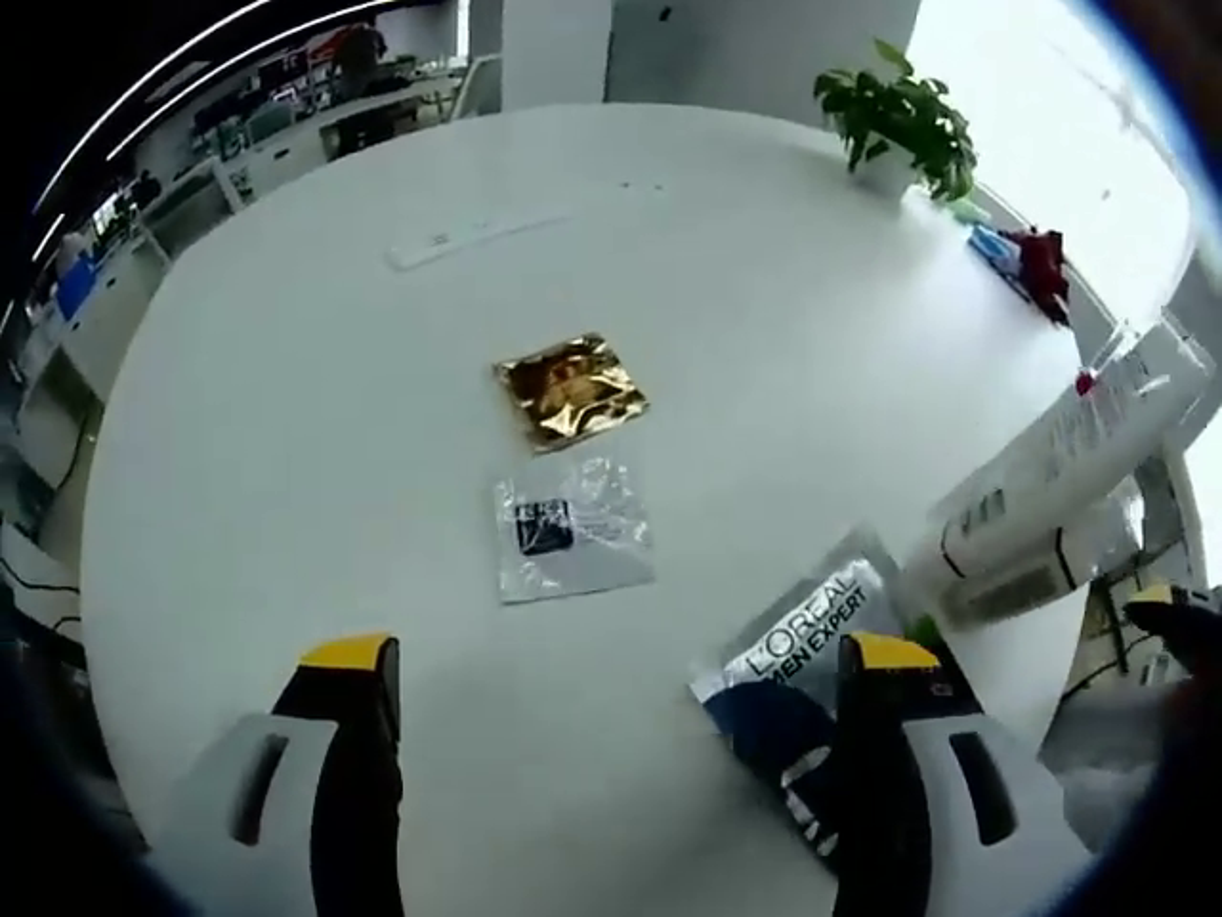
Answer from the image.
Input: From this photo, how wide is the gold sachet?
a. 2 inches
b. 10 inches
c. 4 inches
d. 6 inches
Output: a
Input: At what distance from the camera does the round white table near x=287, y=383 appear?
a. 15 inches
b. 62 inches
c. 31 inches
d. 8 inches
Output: d
